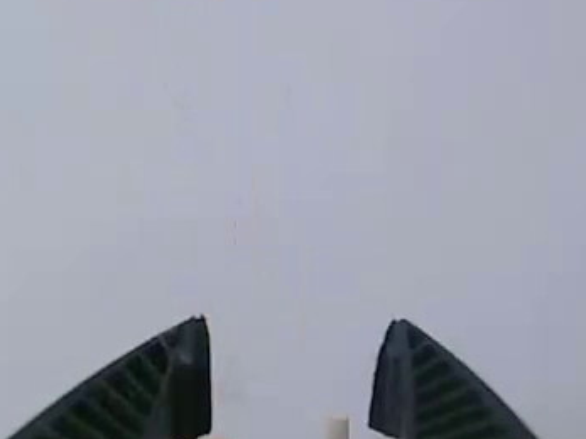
**How far into the scene is the pale wall at (254, 39), counting from the camera? Use a full sentence.**
From where the picture was taken, the pale wall at (254, 39) is about 30.3 centimetres away.

**If I'm looking through this camera, how far away is pixel (536, 73)? Use a full sentence.**
The z-distance from the camera to pixel (536, 73) is 28.3 centimetres.

**Is pixel (225, 110) more than 54 centimetres from where the picture was taken?**
No.

**Could you figure out which of pixel (438, 41) and pixel (271, 428) is farther away? Use a full sentence.**
Looking at pixel (438, 41) and pixel (271, 428), the one further back is pixel (271, 428).

**Let me know the depth of pixel (208, 75). Use a full sentence.**
From the lens, pixel (208, 75) is about 31.1 centimetres away.

**Say how far the pale wall at (254, 39) is from pixel (271, 428). Use a full sentence.**
The Euclidean distance from the pale wall at (254, 39) to pixel (271, 428) measures 17.6 centimetres.

**Work out how far pixel (71, 127) is from the camera's viewpoint. Use a full sentence.**
The range from the camera to pixel (71, 127) is 32.8 centimetres.

**Less than 80 centimetres from the camera: is that where pixel (142, 164) is?**
Yes.

